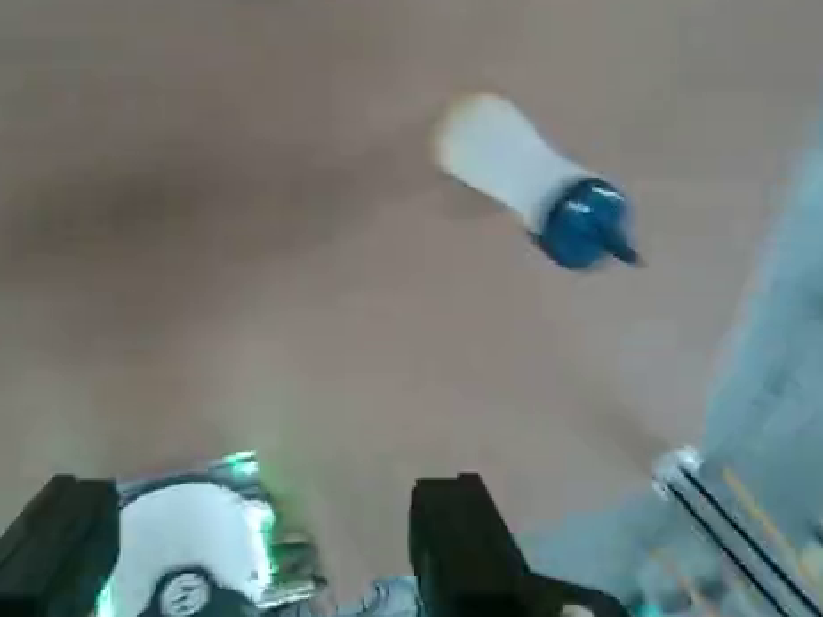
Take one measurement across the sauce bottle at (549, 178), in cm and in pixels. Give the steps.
Physical size ≈ 4.9 cm
Endpoints: (518, 217), (566, 157)
Size in pixels = √((566 - 518)² + (217 - 157)²) = 77 px
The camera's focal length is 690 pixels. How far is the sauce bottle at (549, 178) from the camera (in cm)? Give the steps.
Distance from the camera = focal length × physical size / size in pixels = 690 × 4.9 / 77 = 43.9 cm
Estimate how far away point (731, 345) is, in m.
0.80
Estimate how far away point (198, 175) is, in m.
0.51
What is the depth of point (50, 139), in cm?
46.1
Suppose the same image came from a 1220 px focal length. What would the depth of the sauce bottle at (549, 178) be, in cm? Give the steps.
Distance from the camera = focal length × physical size / size in pixels = 1220 × 4.9 / 77 = 77.6 cm
